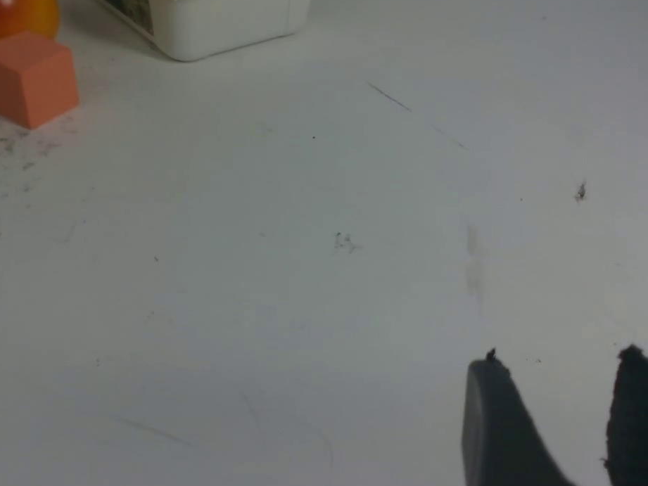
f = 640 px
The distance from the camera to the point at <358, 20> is 18.0 inches.
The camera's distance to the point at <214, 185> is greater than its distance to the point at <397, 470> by 3.8 inches.
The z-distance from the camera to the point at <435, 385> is 9.2 inches.
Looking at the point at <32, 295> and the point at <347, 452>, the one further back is the point at <32, 295>.
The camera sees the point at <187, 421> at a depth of 8.3 inches.
